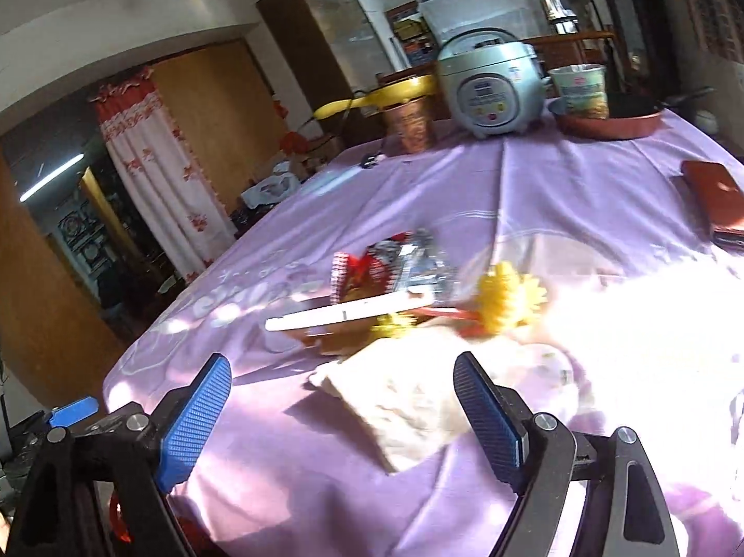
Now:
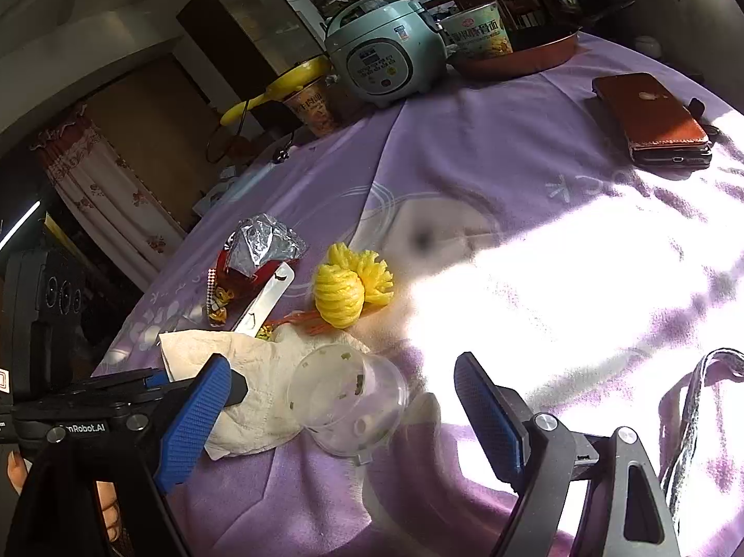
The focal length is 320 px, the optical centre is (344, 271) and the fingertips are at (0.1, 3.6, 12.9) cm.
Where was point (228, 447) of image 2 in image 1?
[403, 444]
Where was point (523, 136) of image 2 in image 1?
[627, 199]
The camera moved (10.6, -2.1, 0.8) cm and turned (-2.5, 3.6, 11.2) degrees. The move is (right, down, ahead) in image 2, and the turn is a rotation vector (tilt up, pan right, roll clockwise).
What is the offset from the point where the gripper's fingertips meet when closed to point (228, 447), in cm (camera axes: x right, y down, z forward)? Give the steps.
Match in image 1: (403, 444)
Lens distortion: too large to triangulate
Depth ≈ 15.5 cm
Right of the camera ≈ -6.7 cm
Down from the camera ≈ 10.2 cm
Offset = (right, down, depth) − fingertips = (-6.7, 10.2, 15.5) − (0.1, 3.6, 12.9) = (-6.8, 6.6, 2.6) cm
Between the fingers? no
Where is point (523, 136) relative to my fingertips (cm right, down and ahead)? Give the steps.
Match in image 1: (627, 199)
Lens distortion: too large to triangulate
Depth ≈ 23.7 cm
Right of the camera ≈ 16.2 cm
Down from the camera ≈ -12.2 cm
Offset = (right, down, depth) − fingertips = (16.2, -12.2, 23.7) − (0.1, 3.6, 12.9) = (16.1, -15.8, 10.8) cm
Between the fingers? no
